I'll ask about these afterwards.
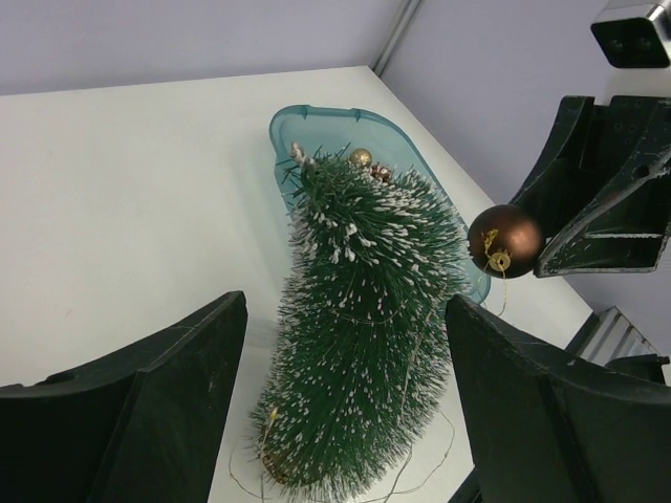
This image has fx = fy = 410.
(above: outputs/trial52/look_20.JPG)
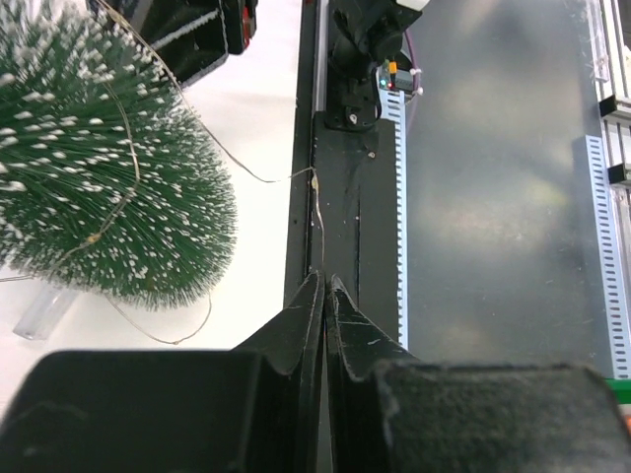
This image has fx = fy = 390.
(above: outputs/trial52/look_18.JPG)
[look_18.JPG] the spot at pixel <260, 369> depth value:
1.6 inches
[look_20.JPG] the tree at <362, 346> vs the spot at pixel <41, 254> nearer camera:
The tree at <362, 346>
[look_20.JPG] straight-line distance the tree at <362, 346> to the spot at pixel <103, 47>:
23.4 inches
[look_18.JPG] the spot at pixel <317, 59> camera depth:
20.2 inches
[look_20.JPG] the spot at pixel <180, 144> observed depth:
23.0 inches
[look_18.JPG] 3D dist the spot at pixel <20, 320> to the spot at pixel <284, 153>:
12.7 inches
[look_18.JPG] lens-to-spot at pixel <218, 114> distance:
18.2 inches
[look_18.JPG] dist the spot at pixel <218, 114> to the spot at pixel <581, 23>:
27.3 inches
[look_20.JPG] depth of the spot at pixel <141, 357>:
3.4 inches
